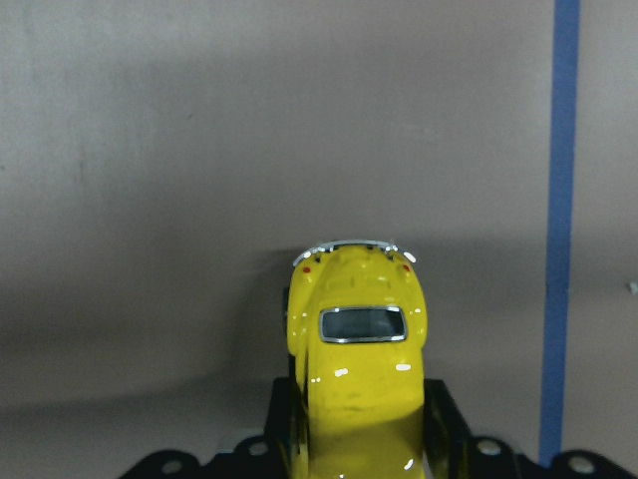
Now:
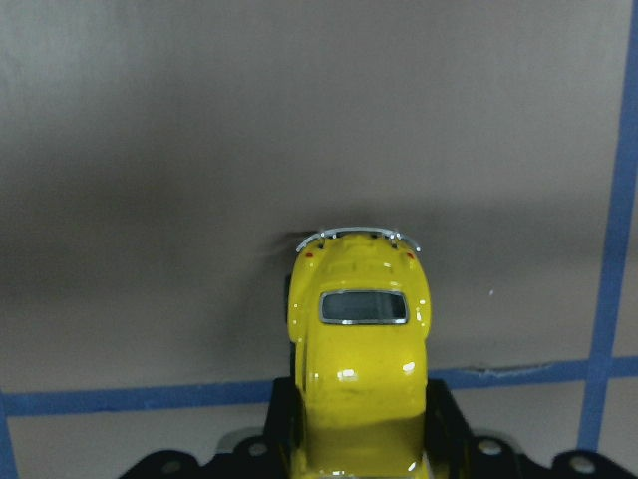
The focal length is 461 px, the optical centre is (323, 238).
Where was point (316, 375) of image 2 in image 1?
moved
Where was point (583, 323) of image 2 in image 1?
hidden
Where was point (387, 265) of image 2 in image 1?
moved
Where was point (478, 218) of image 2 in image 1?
hidden
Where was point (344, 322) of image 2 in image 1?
moved
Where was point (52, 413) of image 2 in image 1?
out of view
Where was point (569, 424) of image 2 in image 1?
out of view
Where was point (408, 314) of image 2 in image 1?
moved
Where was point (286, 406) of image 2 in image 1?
on the gripper
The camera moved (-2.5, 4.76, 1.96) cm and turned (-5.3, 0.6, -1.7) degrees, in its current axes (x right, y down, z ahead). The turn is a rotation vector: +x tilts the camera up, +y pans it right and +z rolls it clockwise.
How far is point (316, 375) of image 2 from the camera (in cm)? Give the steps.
In image 1: it moved, so can't triangulate
Estimated depth ≈ 13.7 cm
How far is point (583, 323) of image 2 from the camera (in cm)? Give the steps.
In image 1: hidden, so can't triangulate
Estimated depth ≈ 19.4 cm
